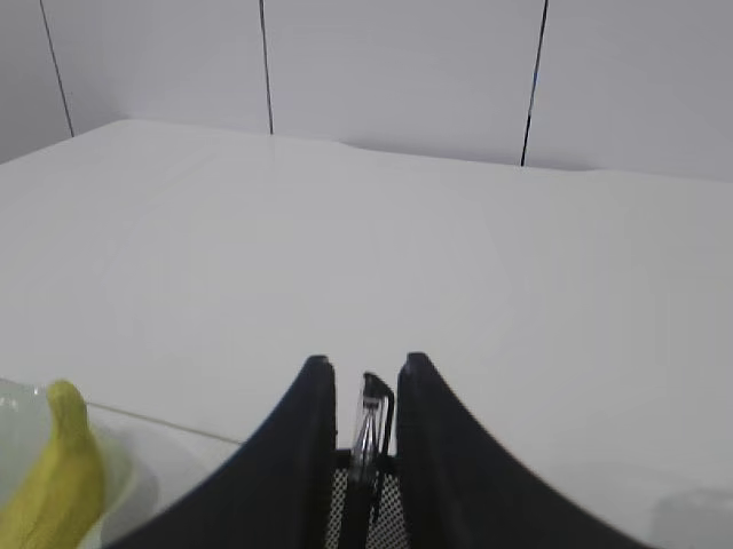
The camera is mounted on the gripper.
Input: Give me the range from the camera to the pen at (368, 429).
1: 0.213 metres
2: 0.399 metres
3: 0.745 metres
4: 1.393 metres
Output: 1
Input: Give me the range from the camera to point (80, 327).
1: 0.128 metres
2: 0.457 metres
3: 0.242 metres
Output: 2
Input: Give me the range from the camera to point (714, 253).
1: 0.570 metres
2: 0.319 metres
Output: 1
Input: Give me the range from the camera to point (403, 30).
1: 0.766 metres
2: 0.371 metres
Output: 1
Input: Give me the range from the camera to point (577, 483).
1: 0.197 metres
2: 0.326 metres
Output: 2
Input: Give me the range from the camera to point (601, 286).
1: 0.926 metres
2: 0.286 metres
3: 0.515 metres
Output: 3
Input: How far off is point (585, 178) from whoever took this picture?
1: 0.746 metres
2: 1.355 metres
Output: 1
